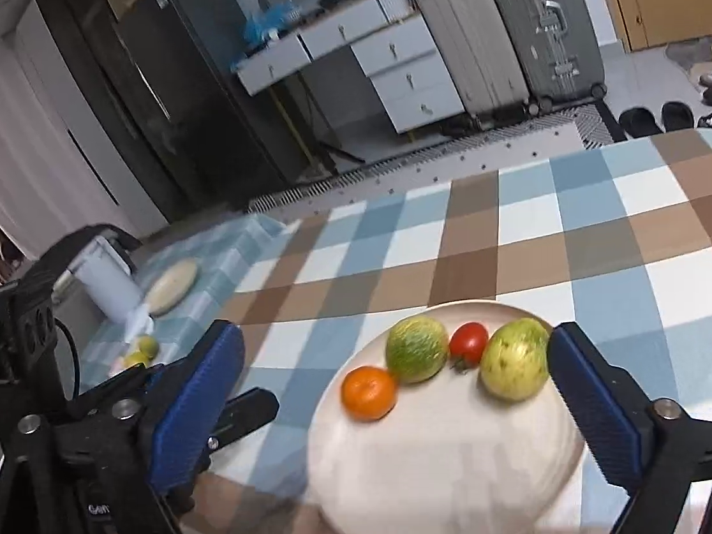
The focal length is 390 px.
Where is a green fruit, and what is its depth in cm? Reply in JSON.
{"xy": [418, 342], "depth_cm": 27.0}
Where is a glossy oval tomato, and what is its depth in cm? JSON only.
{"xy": [369, 394], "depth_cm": 26.2}
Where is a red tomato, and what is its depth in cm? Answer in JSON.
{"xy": [467, 342], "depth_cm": 27.0}
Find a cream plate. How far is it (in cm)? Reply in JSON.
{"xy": [177, 279], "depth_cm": 88.3}
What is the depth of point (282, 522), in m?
0.225
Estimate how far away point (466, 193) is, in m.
0.480
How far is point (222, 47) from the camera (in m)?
1.827
